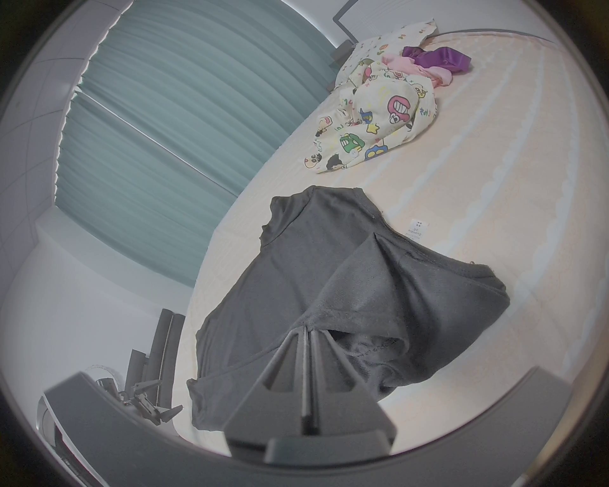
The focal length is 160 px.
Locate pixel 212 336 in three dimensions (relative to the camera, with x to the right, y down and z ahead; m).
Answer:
(-0.239, 0.241, 0.360)

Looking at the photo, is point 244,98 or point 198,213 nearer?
point 244,98

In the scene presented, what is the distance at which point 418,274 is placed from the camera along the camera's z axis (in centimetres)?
12.0

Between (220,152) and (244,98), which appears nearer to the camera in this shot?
(244,98)

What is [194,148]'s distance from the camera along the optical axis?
3.910ft

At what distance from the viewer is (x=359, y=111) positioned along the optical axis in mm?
229

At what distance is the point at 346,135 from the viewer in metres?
0.253

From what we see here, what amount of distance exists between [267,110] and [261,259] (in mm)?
1457

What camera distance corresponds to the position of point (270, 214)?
467 mm

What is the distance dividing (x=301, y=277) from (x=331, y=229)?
0.271 feet

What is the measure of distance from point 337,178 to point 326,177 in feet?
0.136

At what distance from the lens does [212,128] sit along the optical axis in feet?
3.733

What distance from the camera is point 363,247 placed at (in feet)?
0.512

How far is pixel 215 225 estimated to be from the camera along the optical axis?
172.1cm

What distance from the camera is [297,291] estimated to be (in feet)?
0.732

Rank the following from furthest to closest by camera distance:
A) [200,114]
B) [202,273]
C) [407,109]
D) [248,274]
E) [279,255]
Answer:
[200,114]
[202,273]
[248,274]
[279,255]
[407,109]

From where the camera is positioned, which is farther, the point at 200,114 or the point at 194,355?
the point at 200,114

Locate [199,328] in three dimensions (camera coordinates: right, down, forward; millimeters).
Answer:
(-374, 303, 485)

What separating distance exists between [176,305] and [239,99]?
250.3cm

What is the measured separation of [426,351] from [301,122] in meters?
1.691

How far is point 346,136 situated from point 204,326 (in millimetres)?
586

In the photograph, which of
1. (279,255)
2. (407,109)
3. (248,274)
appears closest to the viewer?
(407,109)

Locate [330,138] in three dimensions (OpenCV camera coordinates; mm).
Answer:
(57, -226, 315)
